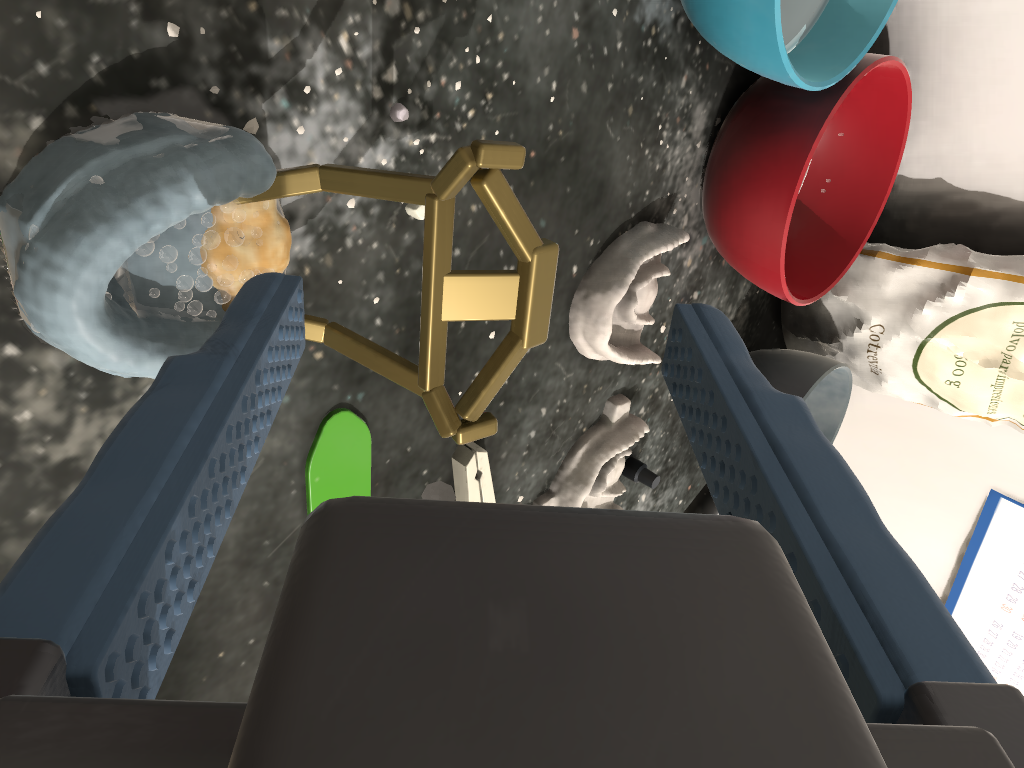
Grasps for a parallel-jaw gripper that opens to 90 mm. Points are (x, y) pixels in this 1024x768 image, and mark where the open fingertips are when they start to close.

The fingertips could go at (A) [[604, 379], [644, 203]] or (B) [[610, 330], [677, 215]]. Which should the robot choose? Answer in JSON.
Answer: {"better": "A", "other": "blocked"}

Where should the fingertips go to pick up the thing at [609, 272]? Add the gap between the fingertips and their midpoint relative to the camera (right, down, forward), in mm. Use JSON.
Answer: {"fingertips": [[597, 372], [645, 211]], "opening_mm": 74, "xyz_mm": [47, -39, 339]}

